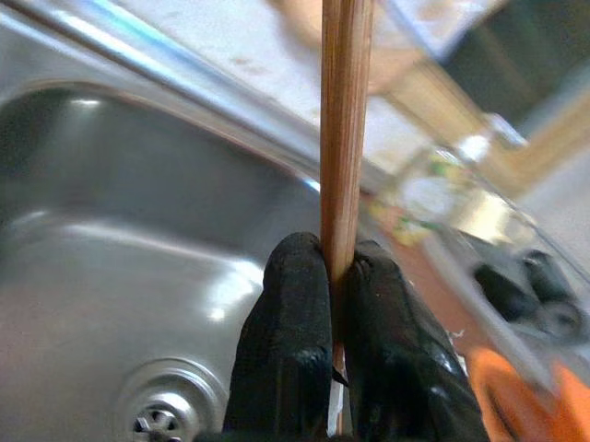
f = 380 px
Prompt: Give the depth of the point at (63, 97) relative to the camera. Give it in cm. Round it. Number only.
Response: 25

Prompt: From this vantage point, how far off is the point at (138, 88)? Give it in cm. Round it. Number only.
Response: 31

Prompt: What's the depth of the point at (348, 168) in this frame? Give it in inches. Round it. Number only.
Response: 3

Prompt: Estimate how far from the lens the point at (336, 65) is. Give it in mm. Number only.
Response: 77

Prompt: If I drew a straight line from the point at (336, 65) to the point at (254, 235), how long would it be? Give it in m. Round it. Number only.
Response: 0.37

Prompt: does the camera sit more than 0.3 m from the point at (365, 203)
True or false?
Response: True.

